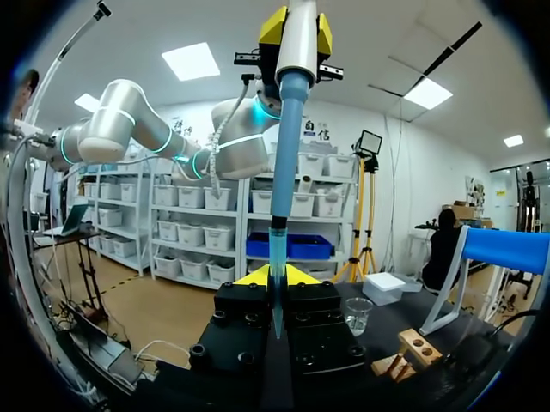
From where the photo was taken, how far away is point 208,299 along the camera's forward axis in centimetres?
161.8

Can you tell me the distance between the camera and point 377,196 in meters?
2.31

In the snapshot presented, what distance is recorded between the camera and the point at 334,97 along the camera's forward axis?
7.268 feet

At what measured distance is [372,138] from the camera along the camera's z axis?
5.131 ft

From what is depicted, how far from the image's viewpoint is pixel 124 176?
2166 millimetres

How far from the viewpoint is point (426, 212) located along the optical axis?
2300mm

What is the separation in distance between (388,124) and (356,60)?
1.37 m

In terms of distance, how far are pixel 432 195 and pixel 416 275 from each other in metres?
1.41

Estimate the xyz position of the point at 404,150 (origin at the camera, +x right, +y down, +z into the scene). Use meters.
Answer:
(2.043, -0.806, 2.350)

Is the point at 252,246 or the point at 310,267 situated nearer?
the point at 252,246

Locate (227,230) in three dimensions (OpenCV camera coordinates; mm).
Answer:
(-524, 310, 1793)

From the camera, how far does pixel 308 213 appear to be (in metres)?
1.74

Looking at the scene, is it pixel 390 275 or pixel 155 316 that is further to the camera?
pixel 155 316

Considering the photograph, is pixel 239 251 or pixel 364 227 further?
pixel 364 227

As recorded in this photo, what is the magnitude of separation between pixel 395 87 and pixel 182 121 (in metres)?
3.13

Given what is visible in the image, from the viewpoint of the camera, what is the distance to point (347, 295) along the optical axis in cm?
53.1

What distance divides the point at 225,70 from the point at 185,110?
107.4cm
